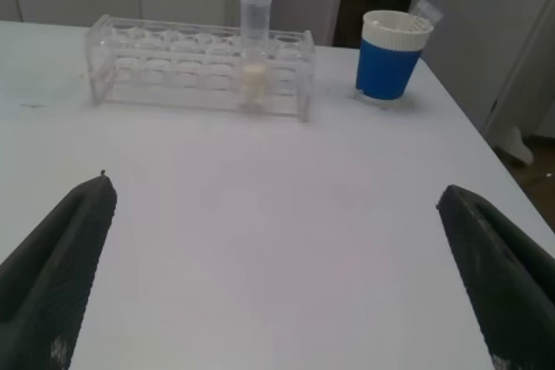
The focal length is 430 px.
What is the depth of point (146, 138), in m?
0.425
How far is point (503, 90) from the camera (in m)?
1.480
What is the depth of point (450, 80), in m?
1.537
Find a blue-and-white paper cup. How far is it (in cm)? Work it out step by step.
Position in the image: (395, 32)
Edges: (389, 99), (399, 12)
Apparent size = sqrt((399 - 389)^2 + (99 - 12)^2) = 88 px
Physical size: about 10.0 cm
Depth = focal length * physical size / apparent size = 430 * 10.0 / 88 = 48.9 cm
